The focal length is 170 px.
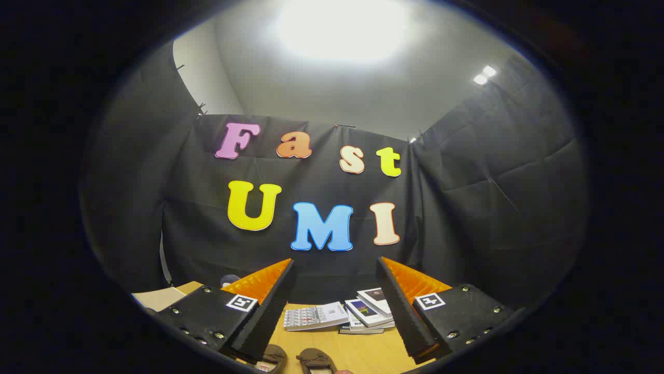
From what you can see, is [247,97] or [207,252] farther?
[247,97]

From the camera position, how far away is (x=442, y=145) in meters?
0.90

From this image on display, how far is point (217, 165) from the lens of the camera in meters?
0.89

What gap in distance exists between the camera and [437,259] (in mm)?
765

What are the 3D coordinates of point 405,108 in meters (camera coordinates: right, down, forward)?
(0.992, -1.398, 2.004)

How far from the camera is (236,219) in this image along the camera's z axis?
852 millimetres

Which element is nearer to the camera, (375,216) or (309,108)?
(375,216)

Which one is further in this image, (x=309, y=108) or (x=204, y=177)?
(x=309, y=108)

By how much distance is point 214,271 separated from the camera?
2.285 feet

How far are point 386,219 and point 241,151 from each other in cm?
107.2

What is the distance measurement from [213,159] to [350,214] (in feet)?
3.24

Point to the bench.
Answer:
(363, 350)

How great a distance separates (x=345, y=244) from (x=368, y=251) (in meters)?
0.14

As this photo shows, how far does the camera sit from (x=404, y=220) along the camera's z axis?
104.9cm

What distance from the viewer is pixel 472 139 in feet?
2.16

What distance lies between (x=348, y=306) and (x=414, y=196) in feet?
2.90

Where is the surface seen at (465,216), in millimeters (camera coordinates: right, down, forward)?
(643, 133, 669)

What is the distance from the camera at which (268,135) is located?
1.06 meters
